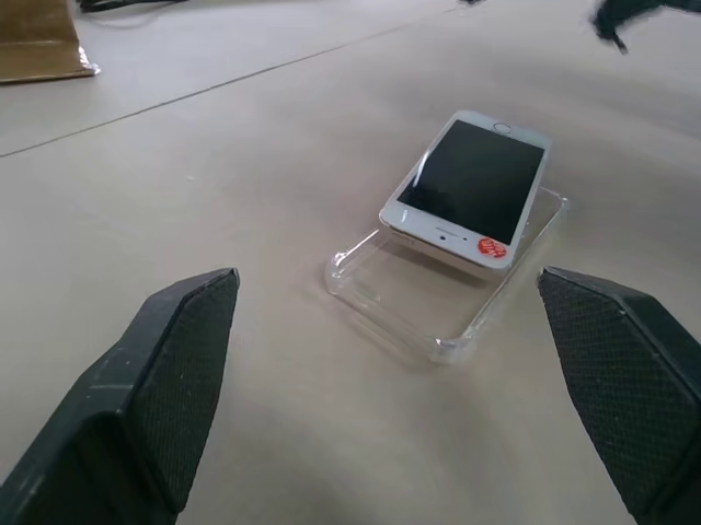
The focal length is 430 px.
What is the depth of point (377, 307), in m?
0.156
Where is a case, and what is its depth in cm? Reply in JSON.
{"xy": [434, 308], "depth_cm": 15.8}
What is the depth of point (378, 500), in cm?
10.5
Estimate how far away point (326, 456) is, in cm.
11.2
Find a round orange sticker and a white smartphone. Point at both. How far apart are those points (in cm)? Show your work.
Round orange sticker: at (487, 245), depth ~ 16.9 cm
White smartphone: at (441, 194), depth ~ 18.7 cm
Difference across the image ~ 2.7 cm
Depth difference = 18.7 - 16.9 = 1.8 cm
Total distance = sqrt(difference across the image**2 + depth difference**2) = sqrt(2.7**2 + 1.8**2) = 3.2 cm
